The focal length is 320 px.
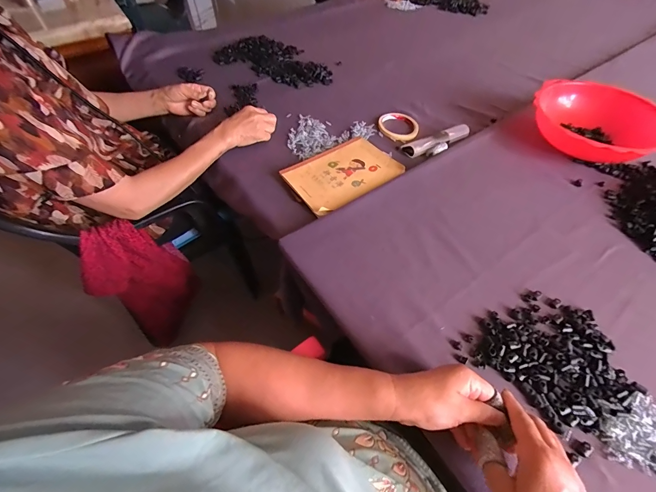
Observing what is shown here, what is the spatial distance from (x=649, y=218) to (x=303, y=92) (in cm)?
77.6

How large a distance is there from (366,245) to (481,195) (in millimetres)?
249

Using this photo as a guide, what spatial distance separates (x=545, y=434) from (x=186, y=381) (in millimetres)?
337

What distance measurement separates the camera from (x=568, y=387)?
0.385 meters

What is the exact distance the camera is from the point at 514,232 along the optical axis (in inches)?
20.97

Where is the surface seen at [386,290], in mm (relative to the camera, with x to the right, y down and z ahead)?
(88, 67, 475)

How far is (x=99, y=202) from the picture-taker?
1.674ft

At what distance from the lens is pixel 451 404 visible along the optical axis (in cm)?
31.1

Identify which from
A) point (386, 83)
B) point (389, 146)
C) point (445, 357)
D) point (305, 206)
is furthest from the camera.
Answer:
point (386, 83)

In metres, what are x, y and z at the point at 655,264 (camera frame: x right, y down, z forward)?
(0.522, 0.030, 0.505)

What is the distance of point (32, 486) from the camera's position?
0.458ft

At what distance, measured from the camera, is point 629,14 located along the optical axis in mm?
1163

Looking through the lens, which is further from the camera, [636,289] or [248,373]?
[636,289]

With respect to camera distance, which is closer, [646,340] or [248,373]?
[248,373]

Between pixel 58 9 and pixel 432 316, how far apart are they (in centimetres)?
205.0

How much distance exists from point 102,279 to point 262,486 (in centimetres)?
53.4

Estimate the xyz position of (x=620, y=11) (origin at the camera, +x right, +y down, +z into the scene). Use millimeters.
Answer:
(1088, -874, 1181)

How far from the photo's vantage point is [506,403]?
333 millimetres

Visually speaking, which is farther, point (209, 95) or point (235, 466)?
point (209, 95)

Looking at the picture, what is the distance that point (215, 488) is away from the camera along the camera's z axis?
189 millimetres

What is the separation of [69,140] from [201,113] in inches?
13.33

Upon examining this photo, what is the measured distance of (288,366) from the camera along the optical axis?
0.340m

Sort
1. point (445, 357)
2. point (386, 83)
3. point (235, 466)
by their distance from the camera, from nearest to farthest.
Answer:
point (235, 466) < point (445, 357) < point (386, 83)
